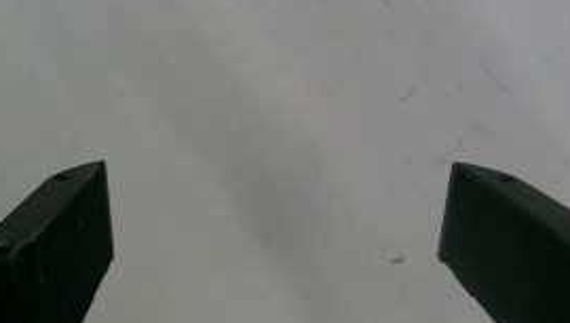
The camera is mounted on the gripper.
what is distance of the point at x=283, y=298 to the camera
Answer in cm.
17.8cm
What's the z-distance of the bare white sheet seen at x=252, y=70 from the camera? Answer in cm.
16.7cm
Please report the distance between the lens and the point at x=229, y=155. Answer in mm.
170mm
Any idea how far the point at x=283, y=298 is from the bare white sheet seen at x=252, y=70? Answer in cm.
8.8cm
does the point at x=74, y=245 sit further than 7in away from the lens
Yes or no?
No
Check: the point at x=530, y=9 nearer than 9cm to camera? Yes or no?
No
